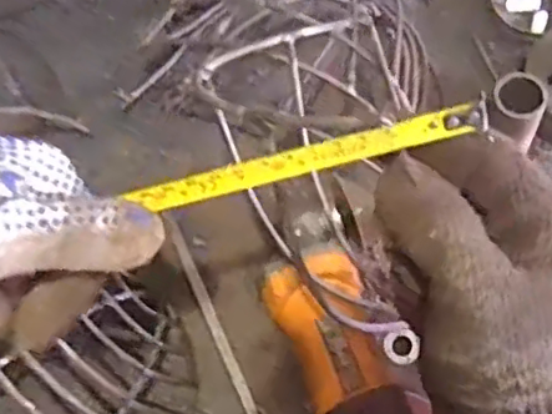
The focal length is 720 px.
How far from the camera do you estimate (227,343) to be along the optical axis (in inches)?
22.50

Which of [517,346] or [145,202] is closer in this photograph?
[517,346]

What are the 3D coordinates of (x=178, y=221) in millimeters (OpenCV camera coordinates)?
(-77, 12, 594)

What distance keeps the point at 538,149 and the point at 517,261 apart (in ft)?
1.17

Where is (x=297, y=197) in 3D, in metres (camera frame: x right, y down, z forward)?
(0.016, -0.007, 0.543)

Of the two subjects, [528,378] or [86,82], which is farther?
[86,82]

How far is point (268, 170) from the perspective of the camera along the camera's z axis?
298mm

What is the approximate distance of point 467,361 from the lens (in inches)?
10.66

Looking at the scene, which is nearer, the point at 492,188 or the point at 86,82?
the point at 492,188

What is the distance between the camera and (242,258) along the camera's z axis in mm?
588

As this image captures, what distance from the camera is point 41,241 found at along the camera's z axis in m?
0.29

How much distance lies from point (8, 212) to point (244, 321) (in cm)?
32.0

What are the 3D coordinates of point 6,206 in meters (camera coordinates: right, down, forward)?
(-0.100, 0.000, 0.283)

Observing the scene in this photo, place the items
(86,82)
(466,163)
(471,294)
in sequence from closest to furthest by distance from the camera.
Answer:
1. (471,294)
2. (466,163)
3. (86,82)

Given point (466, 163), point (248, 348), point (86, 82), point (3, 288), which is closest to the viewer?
point (466, 163)

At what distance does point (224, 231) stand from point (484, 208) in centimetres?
32.4

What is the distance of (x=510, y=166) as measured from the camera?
28.8cm

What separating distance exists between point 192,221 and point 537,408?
0.37 m

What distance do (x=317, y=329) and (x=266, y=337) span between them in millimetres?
84

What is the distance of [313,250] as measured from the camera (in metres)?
0.53

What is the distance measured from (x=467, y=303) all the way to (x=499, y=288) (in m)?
0.01

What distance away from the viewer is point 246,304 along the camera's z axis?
584 millimetres

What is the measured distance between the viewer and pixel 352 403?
0.48m
